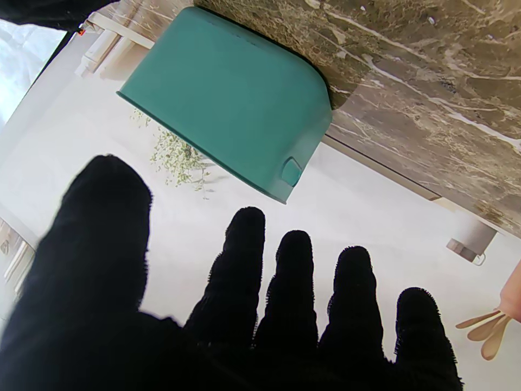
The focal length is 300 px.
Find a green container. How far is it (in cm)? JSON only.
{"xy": [226, 88], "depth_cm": 33.2}
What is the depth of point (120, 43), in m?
0.894
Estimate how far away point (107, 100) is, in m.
0.863
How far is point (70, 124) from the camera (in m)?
0.890
